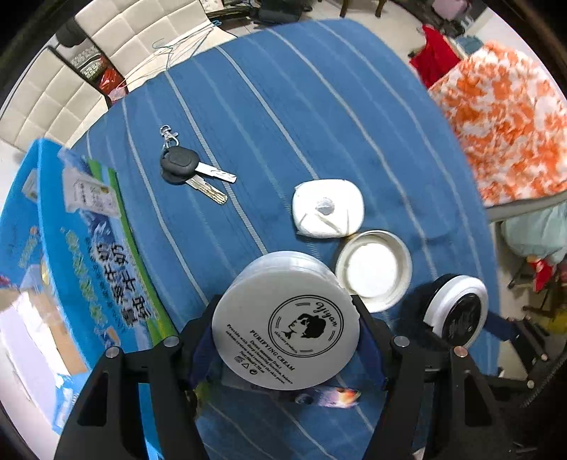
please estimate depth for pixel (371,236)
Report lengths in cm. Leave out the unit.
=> 15.2
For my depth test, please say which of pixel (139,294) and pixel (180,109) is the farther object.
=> pixel (180,109)
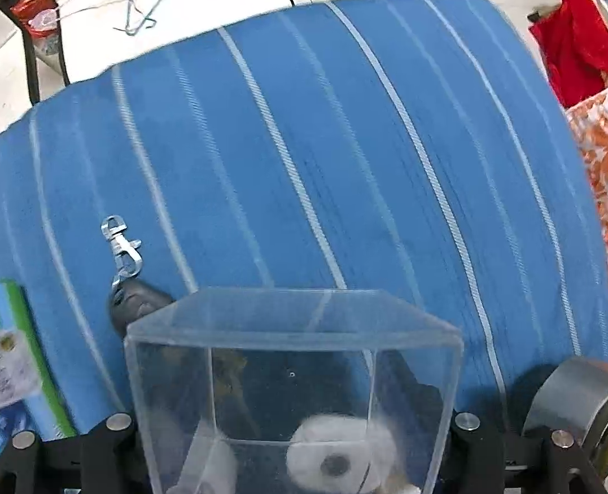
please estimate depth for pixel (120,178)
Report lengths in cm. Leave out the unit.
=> 16.0
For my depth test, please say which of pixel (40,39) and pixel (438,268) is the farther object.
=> pixel (40,39)
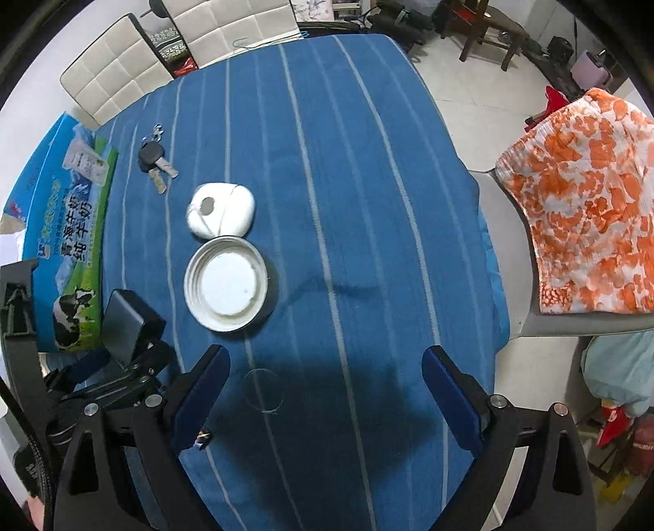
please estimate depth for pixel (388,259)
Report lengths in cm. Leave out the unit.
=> 16.8
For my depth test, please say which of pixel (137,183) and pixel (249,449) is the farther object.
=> pixel (137,183)
